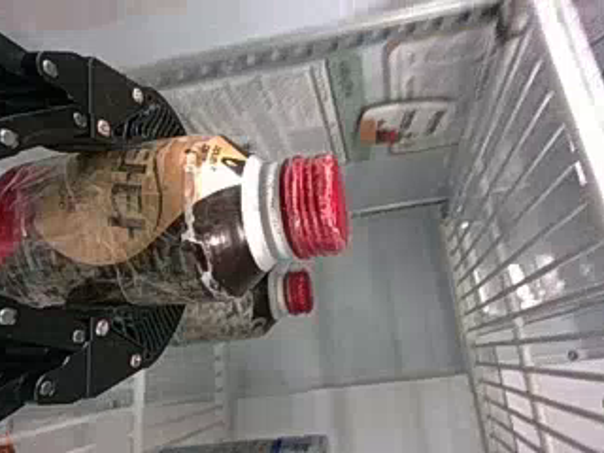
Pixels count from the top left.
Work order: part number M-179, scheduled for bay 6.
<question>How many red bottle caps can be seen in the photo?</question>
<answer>Two red bottle caps can be seen.</answer>
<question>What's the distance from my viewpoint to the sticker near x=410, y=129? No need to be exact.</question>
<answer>Measured from the camera, the sticker near x=410, y=129 is 0.30 metres away.</answer>
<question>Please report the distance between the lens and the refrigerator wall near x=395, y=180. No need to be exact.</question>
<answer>The refrigerator wall near x=395, y=180 is at a depth of 0.40 metres.</answer>
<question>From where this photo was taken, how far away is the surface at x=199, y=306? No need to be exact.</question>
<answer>The estimated depth of the surface at x=199, y=306 from the camera is 0.33 metres.</answer>
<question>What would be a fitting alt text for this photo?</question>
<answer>A black robotic gripper holds a dark bottle inside a white compartment with wire racks.</answer>
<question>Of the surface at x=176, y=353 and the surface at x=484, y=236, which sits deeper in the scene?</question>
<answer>Of the surface at x=176, y=353 and the surface at x=484, y=236, the one sitting further away is the surface at x=176, y=353.</answer>
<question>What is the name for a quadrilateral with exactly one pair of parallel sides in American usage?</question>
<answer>It is called a trapezoid.</answer>
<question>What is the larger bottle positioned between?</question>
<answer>The black gripper's two fingers.</answer>
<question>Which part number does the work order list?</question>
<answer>The work order lists part number M-179.</answer>
